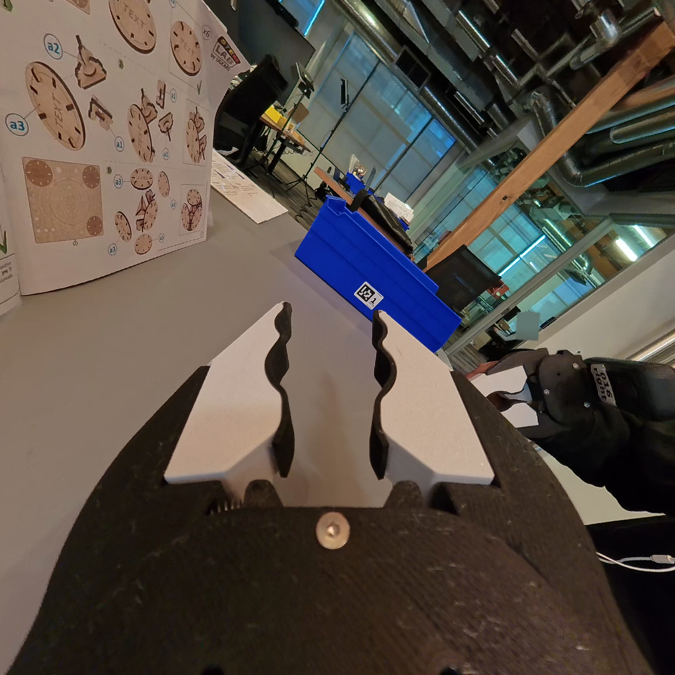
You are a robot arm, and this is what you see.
> Distance, the grey table at pixel (109, 365) to the printed instruction sheet at pixel (102, 139)?
(A) 12 centimetres (B) 24 centimetres
A
> Distance, pixel (360, 12) to the blue bin at pixel (372, 270)?
(A) 394 centimetres (B) 640 centimetres
B
> Distance, pixel (662, 274) to pixel (655, 424)?
(A) 1225 centimetres (B) 616 centimetres (C) 309 centimetres
C
> Distance, pixel (646, 142) to pixel (545, 164)?
(A) 116 centimetres (B) 33 centimetres (C) 61 centimetres (D) 17 centimetres
A
> Distance, pixel (438, 2) to pixel (652, 657)?
(A) 523 centimetres (B) 262 centimetres
A
> Has the blue bin at pixel (372, 270) got more than 30 centimetres of space between it and the camera?
(A) No (B) Yes
B
> does the grey table at pixel (109, 365) exceed 30 centimetres in distance from the camera
(A) No (B) Yes
A
> How far away does the printed instruction sheet at pixel (102, 139) sit from the point where this was shot?
(A) 15 centimetres (B) 28 centimetres
A
